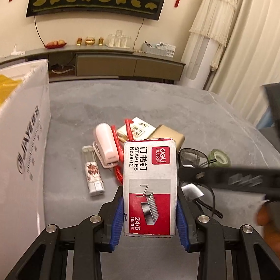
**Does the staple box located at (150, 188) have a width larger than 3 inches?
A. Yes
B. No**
B. No

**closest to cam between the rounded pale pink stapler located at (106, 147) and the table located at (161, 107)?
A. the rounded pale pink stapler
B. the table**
A. the rounded pale pink stapler

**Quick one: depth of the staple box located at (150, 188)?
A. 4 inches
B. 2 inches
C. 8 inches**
A. 4 inches

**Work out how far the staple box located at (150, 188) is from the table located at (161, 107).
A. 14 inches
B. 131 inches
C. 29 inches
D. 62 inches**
A. 14 inches

